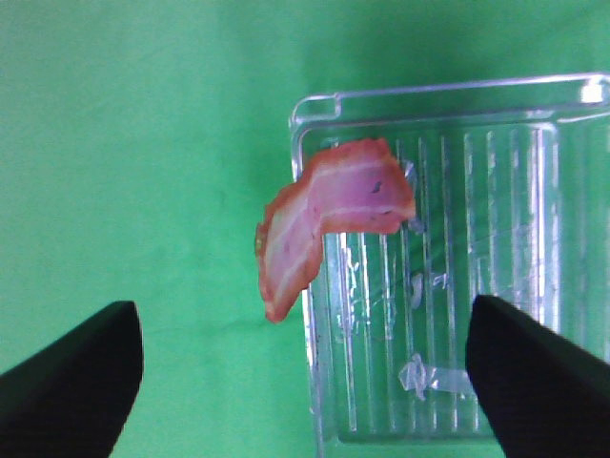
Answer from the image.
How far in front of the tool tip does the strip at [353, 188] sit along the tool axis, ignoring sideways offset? 5 in
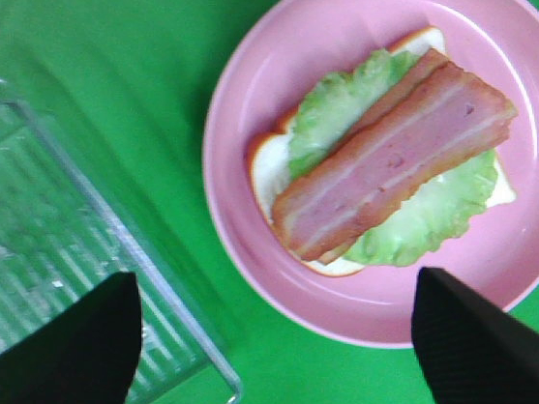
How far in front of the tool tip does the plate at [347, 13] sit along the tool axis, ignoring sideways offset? 7 in
